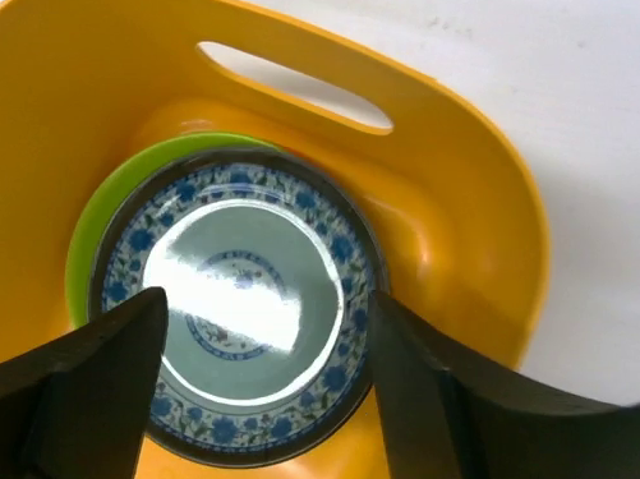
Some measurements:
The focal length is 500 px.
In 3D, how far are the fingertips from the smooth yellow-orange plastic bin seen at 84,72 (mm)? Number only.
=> 133
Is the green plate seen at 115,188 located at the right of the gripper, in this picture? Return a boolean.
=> False
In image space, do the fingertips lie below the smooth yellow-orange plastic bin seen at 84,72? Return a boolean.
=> True
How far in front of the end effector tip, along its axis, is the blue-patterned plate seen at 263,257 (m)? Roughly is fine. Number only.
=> 0.07
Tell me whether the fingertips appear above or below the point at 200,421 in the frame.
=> Above
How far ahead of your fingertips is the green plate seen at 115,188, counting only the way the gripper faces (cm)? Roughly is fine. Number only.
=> 9
